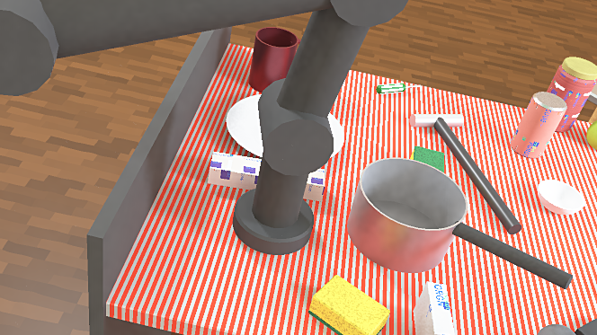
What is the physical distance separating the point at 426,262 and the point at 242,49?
70.1 cm

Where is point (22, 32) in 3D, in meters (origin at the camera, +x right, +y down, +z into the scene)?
(-0.262, -0.128, 0.593)

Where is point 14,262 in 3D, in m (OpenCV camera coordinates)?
(-0.767, 0.258, 1.692)

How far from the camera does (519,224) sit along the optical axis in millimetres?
1104

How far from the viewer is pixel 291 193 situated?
0.93 metres

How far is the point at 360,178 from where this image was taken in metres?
1.01

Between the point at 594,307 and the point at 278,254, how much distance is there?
19.60 inches

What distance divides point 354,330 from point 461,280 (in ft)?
0.78

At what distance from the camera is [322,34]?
782 mm

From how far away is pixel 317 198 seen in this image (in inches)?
42.82

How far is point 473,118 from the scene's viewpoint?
1.40 m

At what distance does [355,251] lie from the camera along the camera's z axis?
1.01 meters

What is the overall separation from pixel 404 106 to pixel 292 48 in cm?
28.3

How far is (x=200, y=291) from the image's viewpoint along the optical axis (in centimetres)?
89.1

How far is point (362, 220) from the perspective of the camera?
0.99 metres

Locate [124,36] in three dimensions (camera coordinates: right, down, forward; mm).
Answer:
(-182, -137, 660)
